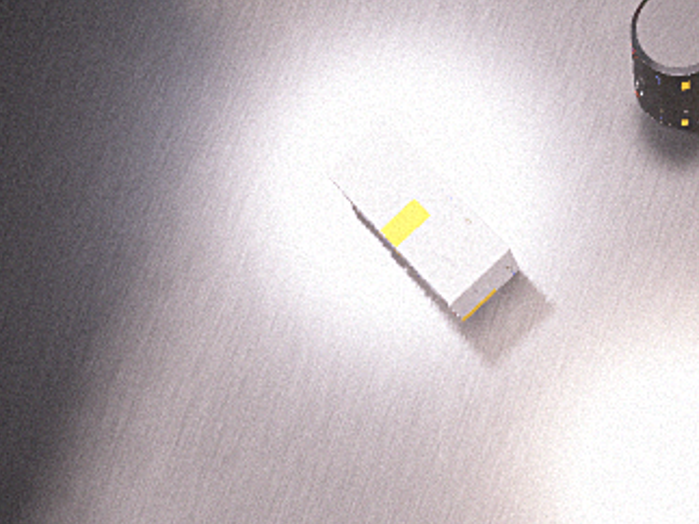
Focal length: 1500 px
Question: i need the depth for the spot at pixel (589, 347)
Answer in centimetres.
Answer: ~110.0 cm

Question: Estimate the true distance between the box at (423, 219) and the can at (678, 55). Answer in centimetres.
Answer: ~21.4 cm

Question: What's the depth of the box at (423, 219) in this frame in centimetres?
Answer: ~107.6 cm

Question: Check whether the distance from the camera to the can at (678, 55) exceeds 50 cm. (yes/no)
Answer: yes

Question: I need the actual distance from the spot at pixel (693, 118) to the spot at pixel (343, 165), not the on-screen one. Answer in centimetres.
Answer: ~26.3 cm

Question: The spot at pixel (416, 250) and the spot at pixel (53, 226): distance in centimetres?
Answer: ~31.6 cm

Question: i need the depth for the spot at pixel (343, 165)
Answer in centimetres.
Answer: ~109.7 cm

